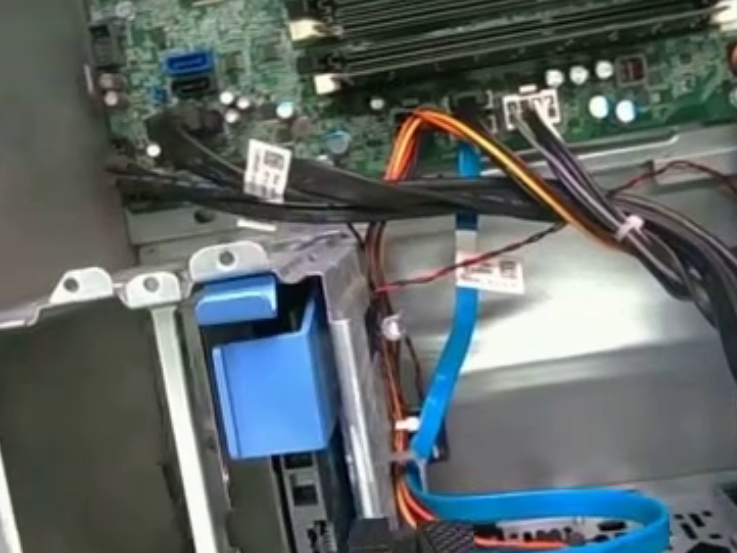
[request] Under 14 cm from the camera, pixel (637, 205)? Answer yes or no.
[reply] No
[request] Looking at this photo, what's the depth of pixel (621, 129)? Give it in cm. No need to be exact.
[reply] ~30 cm
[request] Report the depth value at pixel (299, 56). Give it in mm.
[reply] ~293 mm
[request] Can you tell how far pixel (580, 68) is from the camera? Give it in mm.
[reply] ~291 mm
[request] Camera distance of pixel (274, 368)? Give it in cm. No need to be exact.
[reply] ~18 cm
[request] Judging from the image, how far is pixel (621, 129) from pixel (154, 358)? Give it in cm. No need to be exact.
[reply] ~21 cm
